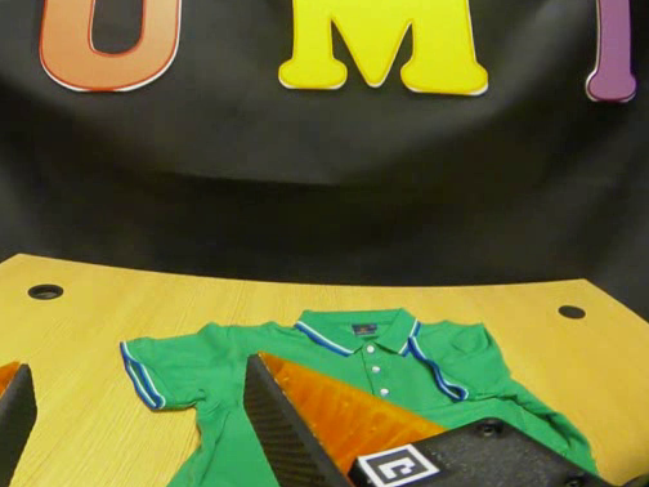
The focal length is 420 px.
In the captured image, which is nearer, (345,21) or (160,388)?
(160,388)

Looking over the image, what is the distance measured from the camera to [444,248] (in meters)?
0.696

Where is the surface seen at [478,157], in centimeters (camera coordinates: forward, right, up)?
(63.5, 26.5, 13.9)

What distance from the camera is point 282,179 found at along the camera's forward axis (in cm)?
63.2

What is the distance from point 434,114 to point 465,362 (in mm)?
401

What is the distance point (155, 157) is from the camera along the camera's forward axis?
60.1 centimetres

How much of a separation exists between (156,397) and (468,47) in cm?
66.6

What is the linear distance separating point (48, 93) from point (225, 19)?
0.345 meters

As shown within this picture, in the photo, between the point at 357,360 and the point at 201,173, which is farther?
the point at 201,173

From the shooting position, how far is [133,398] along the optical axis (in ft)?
1.122

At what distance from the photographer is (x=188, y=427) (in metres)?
0.326

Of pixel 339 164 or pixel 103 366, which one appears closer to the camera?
pixel 103 366

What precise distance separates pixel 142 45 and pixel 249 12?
0.631 feet

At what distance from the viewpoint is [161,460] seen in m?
0.280

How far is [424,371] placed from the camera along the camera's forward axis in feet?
1.417

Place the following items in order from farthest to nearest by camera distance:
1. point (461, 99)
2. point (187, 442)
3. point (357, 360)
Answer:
point (461, 99), point (357, 360), point (187, 442)

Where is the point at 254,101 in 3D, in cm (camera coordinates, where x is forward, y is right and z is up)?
(59.0, -10.0, 24.8)

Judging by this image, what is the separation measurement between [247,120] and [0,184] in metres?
0.500

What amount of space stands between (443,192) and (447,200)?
0.017 metres

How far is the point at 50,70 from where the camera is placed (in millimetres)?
519

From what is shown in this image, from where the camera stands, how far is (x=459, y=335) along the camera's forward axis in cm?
50.1

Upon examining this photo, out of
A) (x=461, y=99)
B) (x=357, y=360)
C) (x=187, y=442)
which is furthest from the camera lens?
(x=461, y=99)

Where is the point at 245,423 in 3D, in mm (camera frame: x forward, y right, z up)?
(332, -53, -183)
